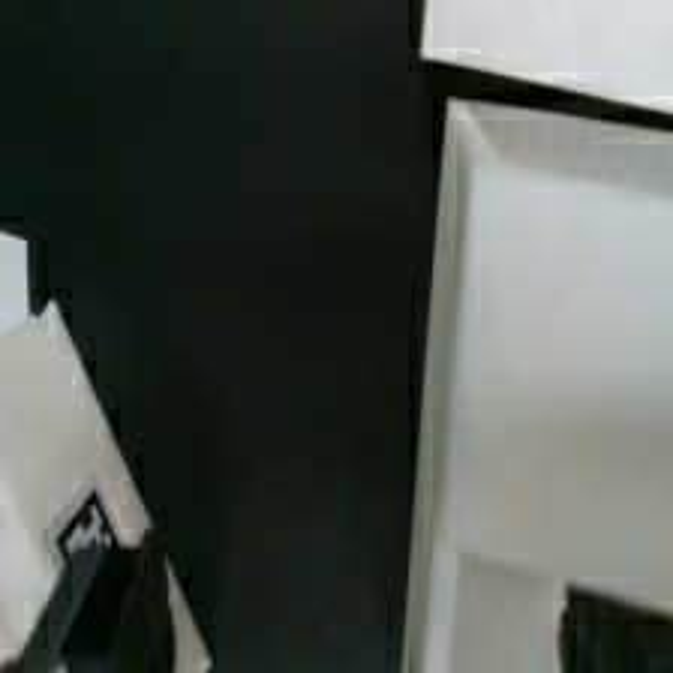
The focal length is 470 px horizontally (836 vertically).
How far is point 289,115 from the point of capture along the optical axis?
158 millimetres

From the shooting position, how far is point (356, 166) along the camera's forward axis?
157mm

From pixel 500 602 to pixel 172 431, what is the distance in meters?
0.128

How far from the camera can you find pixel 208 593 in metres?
0.196

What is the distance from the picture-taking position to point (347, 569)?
0.599 feet

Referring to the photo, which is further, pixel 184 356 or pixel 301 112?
pixel 184 356

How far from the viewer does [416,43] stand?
14.7 centimetres

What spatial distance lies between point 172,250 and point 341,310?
0.063m

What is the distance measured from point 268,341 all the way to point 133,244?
5.4 cm

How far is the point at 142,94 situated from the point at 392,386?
0.342 ft

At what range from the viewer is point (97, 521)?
6.85 inches

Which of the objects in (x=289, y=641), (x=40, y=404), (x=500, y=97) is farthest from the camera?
(x=289, y=641)

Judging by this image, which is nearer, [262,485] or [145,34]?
[145,34]

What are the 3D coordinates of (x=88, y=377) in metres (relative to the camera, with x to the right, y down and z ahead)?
(-0.100, 0.010, 0.189)

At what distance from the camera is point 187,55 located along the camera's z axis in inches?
6.33

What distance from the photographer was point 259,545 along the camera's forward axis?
0.188 meters

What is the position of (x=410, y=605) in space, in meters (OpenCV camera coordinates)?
(0.026, 0.058, 0.179)

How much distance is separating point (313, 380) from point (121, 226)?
0.078 meters

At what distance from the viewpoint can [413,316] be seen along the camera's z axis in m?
0.162

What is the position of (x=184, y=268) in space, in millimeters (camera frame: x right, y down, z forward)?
(-57, -13, 174)

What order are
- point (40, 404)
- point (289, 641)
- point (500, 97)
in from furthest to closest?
point (289, 641) > point (40, 404) > point (500, 97)

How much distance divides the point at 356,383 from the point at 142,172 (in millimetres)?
87

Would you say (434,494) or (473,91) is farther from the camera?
(434,494)
